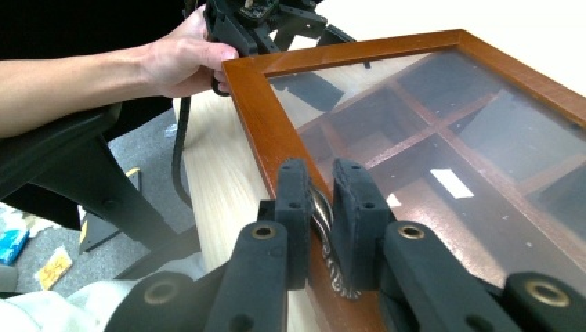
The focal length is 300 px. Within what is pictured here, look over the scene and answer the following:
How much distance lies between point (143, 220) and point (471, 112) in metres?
0.484

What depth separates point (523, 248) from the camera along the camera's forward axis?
0.132 m

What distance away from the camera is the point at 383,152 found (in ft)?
0.590

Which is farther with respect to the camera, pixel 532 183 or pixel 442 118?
pixel 442 118

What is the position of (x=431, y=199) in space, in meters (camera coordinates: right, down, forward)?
(0.075, 0.018, 0.161)

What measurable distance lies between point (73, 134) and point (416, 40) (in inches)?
14.09

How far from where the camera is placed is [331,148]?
17.8 centimetres

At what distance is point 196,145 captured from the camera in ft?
1.243

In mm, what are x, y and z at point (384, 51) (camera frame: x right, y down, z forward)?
(76, -93, 245)

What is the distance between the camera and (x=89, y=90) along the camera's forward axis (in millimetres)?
297

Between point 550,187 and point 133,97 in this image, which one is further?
point 133,97

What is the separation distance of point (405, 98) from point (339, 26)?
24.9cm

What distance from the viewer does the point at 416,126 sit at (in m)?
0.196

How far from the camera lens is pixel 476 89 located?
225 millimetres

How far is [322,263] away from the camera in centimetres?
9.9

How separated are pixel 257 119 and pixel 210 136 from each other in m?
0.215

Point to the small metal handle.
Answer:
(343, 285)
